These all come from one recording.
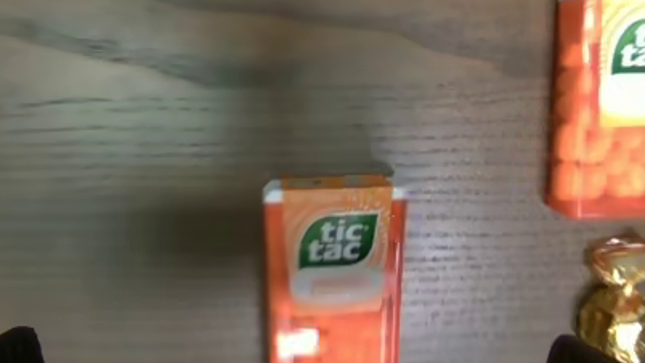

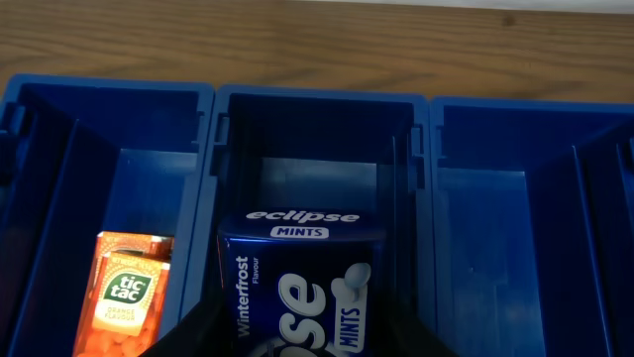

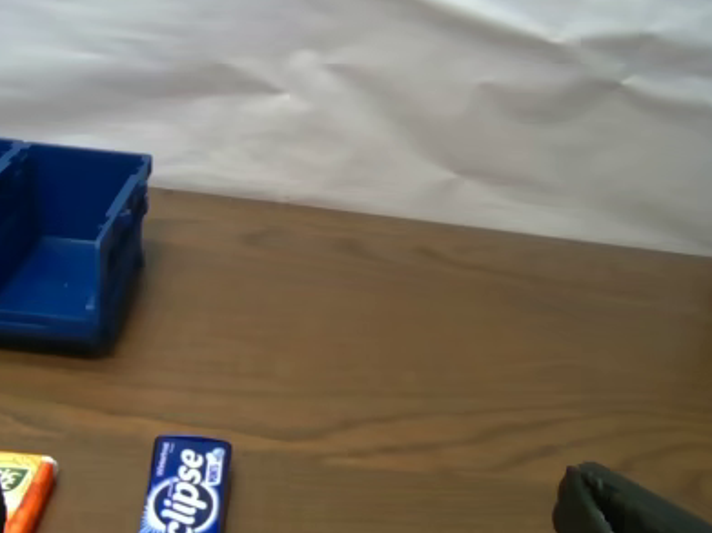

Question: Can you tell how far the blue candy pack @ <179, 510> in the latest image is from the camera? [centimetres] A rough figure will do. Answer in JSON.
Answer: {"answer_cm": 25}

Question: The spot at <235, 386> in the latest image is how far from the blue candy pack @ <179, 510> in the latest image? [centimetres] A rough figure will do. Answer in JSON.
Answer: {"answer_cm": 12}

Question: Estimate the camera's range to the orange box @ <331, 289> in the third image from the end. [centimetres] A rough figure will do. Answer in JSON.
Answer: {"answer_cm": 14}

